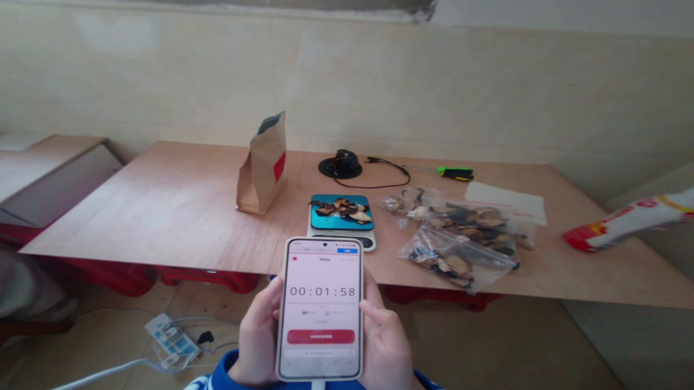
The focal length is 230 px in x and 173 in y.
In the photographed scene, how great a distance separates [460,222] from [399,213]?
12.2cm

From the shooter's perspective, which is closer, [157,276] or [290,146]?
[290,146]

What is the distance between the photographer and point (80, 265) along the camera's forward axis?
54.7 cm

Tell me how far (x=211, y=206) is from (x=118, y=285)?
2.461ft

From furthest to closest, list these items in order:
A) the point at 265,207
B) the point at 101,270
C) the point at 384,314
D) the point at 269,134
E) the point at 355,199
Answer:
the point at 101,270
the point at 355,199
the point at 265,207
the point at 269,134
the point at 384,314

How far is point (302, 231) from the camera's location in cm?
46.1

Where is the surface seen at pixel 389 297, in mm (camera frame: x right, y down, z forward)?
(175, 568, 949)

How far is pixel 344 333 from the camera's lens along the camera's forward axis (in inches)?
7.80

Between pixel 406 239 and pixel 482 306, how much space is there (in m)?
0.803

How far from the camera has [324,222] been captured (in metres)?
0.461

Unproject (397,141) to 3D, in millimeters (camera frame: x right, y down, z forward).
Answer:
(139, -202, 728)

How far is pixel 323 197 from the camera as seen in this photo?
0.516 m

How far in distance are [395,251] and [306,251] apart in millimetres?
287

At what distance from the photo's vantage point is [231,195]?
1.697 ft

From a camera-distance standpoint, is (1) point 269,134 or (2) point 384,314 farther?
(1) point 269,134

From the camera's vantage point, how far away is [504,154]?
2.574ft

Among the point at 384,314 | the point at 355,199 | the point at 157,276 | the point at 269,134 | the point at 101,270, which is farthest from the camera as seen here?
the point at 157,276

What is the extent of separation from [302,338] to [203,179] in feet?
1.781

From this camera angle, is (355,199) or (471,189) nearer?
(355,199)

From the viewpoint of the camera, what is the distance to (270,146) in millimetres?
392

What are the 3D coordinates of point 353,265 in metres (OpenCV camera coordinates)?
(0.006, 0.092, 0.221)

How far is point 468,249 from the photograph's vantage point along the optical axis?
451 millimetres

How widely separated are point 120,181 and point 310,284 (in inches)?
24.62
